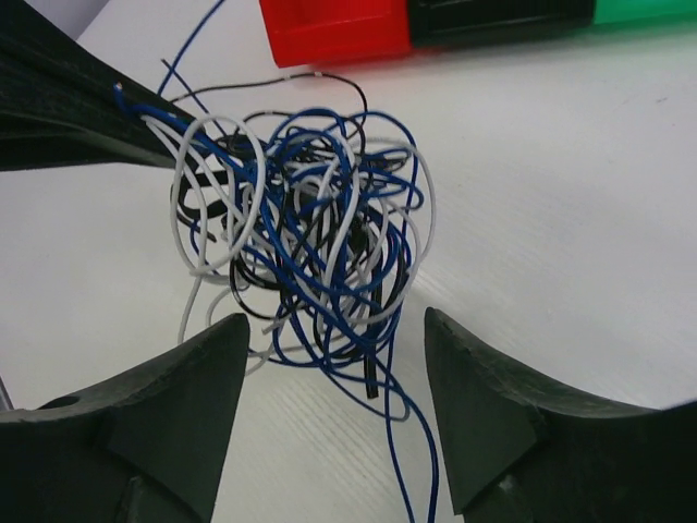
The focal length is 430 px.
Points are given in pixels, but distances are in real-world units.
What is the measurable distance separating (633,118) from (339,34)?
21.9 centimetres

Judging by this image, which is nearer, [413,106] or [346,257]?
[346,257]

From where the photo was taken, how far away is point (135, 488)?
0.072 meters

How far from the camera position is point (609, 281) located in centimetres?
24.6

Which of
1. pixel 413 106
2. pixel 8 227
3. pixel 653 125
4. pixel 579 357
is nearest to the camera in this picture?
pixel 579 357

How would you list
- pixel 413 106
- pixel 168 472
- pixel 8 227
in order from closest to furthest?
pixel 168 472, pixel 413 106, pixel 8 227

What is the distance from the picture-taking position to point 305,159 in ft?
0.462

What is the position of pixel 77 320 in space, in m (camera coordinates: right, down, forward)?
(-0.255, 0.053, 0.399)

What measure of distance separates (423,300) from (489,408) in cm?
20.5

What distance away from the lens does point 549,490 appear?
0.061 meters

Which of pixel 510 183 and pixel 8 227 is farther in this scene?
pixel 8 227

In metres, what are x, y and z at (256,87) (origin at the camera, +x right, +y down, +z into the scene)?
(-0.090, -0.169, 0.410)

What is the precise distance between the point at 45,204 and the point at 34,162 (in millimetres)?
395

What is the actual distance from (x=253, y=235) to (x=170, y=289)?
272 mm

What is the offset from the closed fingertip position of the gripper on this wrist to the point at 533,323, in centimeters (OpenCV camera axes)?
(11.3, 1.6, 10.5)

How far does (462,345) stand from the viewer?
10.6 centimetres

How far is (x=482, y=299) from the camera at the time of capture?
0.270 metres

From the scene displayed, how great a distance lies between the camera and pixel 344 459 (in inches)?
10.64

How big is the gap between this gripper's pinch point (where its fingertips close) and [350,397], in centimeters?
14.8

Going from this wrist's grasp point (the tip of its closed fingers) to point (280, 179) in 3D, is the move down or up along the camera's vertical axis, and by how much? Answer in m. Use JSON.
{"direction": "up", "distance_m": 0.045}

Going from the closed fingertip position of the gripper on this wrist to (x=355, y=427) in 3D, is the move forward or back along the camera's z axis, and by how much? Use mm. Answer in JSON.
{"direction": "forward", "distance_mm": 125}

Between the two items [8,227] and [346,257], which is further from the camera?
[8,227]

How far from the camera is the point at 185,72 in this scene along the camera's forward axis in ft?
1.507

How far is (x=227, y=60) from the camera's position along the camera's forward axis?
44.0 centimetres

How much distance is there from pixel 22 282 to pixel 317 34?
393mm

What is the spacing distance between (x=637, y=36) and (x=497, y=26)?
0.304 ft

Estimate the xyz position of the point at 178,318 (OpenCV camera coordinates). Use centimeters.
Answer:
(-14.3, 4.5, 35.6)
